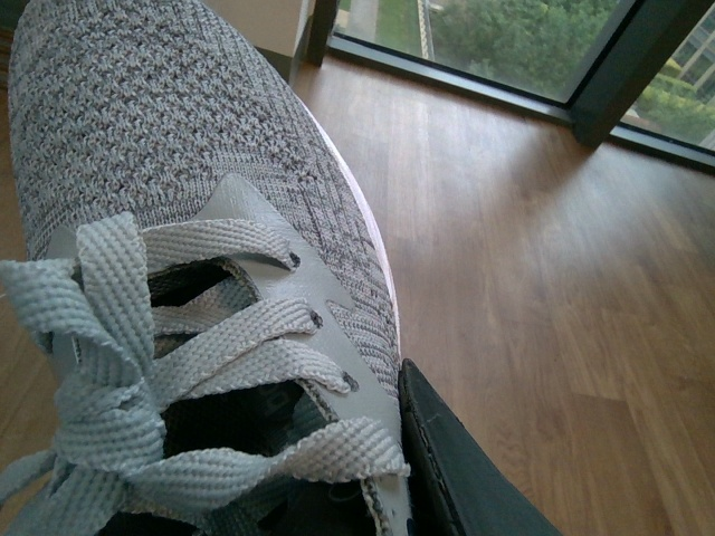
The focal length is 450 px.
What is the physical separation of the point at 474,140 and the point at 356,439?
3.892 feet

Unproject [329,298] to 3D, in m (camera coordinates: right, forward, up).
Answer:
(-0.005, 0.085, -0.005)

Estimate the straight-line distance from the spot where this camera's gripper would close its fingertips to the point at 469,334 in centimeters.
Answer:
66.3

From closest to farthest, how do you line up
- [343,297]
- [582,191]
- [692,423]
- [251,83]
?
1. [343,297]
2. [251,83]
3. [692,423]
4. [582,191]

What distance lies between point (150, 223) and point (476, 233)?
0.87m

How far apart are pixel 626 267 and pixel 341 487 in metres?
1.09

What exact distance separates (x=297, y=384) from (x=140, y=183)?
53 millimetres

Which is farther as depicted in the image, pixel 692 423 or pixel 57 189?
pixel 692 423

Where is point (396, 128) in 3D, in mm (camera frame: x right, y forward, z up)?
(92, 1072, 349)

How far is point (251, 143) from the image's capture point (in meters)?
0.10

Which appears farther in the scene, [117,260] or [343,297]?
[343,297]

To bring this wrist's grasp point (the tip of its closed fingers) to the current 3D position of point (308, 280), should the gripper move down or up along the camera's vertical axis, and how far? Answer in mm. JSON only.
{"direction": "up", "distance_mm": 21}

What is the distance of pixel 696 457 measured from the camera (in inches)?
27.82

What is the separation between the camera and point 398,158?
0.99 metres

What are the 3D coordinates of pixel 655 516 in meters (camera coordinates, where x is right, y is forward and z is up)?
(0.421, 0.624, -0.344)

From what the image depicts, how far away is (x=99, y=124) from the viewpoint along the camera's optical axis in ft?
0.32

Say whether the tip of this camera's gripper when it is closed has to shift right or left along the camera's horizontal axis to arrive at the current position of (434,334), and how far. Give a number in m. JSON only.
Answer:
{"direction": "right", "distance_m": 0.114}

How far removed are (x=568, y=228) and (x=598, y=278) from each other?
146mm

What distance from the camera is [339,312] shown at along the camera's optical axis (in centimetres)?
8.4

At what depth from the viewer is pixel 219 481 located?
0.199 feet

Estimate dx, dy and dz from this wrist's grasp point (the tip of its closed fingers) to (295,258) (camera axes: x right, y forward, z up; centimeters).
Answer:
(-2.0, -1.4, 2.5)

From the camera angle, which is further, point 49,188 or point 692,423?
point 692,423

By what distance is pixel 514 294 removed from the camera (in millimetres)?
826

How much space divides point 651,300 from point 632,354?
0.19 metres

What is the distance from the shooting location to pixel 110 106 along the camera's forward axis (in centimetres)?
9.8

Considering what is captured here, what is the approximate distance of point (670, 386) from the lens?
788 mm

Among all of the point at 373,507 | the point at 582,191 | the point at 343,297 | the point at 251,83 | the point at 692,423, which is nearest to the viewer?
the point at 373,507
